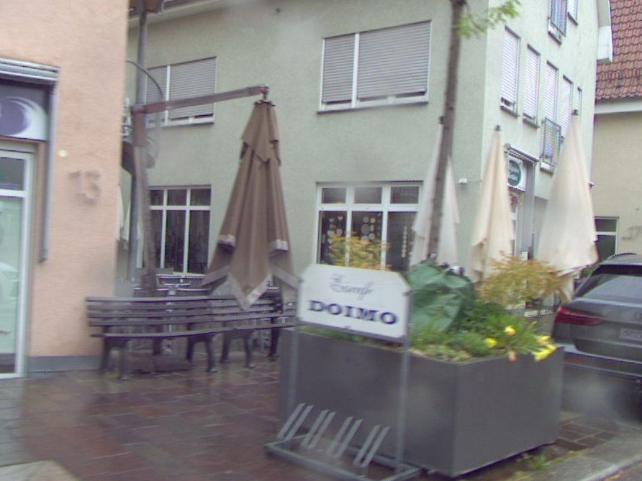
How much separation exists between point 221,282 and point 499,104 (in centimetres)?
664

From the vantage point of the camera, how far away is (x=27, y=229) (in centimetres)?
668

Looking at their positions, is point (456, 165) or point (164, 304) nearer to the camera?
point (164, 304)

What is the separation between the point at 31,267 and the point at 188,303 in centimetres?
227

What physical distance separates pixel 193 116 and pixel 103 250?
9374 mm

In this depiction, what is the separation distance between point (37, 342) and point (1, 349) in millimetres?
382

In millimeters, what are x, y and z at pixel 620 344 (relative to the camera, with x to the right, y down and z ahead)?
(2524, 870, 6750)

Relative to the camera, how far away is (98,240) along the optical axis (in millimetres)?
7070

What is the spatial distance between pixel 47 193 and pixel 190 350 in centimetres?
251

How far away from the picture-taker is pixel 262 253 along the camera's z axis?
8.58m

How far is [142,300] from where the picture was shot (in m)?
7.34

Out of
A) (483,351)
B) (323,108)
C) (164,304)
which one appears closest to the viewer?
(483,351)

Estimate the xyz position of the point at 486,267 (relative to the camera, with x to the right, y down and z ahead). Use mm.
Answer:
(1128, 190, 5343)

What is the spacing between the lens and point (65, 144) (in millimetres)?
6819

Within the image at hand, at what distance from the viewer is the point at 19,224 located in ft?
21.9

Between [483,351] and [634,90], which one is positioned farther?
[634,90]

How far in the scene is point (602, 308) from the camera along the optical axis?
688 centimetres

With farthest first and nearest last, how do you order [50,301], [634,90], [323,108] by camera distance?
[634,90], [323,108], [50,301]

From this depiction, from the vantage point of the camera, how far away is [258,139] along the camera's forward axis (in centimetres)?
857

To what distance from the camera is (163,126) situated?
1642 centimetres

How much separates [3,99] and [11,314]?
2059 millimetres

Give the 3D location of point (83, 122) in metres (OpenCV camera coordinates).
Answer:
(-2.42, -1.16, 6.94)

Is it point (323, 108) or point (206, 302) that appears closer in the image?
point (206, 302)
